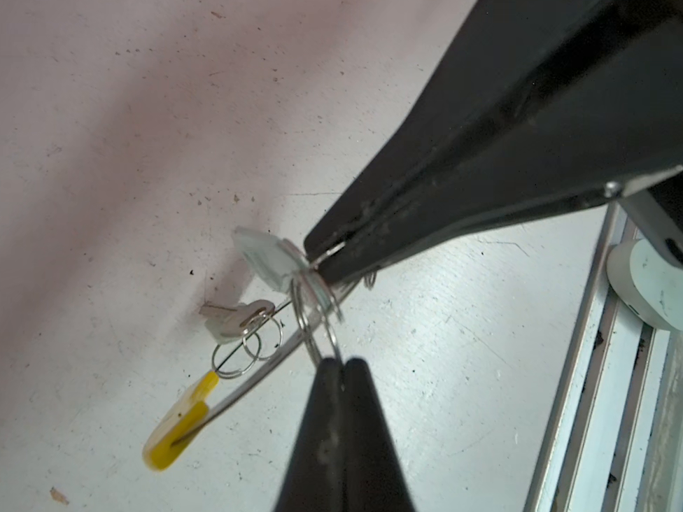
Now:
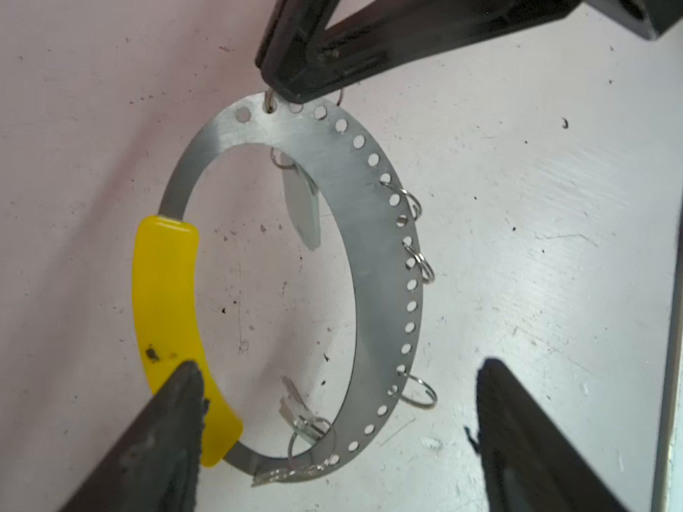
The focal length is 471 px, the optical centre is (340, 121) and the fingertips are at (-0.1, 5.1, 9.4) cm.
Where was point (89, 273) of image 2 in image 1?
[61, 217]
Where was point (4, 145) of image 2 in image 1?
out of view
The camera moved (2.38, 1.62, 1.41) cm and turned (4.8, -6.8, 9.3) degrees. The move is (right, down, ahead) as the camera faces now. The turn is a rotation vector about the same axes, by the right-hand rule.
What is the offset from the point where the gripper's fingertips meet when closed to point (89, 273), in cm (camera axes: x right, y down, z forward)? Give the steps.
Match in image 1: (61, 217)
Lens distortion: small
With the camera's turn undone = (61, 217) rotated by (-4.8, 6.8, -9.3) degrees = (147, 290)
Parallax in x = 147 - 89 = 58 px
Pixels from centre = 147 - 340 = -193 px
Depth = (focal length * move right - pixels from centre * move ahead) / parallax = (471 * 2.38 - (-193) * 1.41) / 58 = (1120.98 - (-272.13)) / 58 = 1393.11 / 58 = 24.0 cm
Right of the camera: about -12.9 cm
Down from the camera: about 7.2 cm
From the fingertips = (right, down, depth) - fingertips = (-12.9, 7.2, 24.0) - (-0.1, 5.1, 9.4) = (-12.8, 2.1, 14.6) cm
Is that point where the fingertips would close? no
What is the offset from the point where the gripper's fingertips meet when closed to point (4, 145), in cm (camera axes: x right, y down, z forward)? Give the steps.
Match in image 1: out of view, so can't triangulate
Estimated depth: about 26.7 cm
Right of the camera = (x - centre x) * depth / focal length = (4 - 340) * 26.7 / 471 = -19.0 cm
Down from the camera = (y - centre y) * depth / focal length = (145 - 121) * 26.7 / 471 = 1.4 cm
From the fingertips = (right, down, depth) - fingertips = (-19.0, 1.4, 26.7) - (-0.1, 5.1, 9.4) = (-18.9, -3.7, 17.3) cm
Is that point where the fingertips would close? no
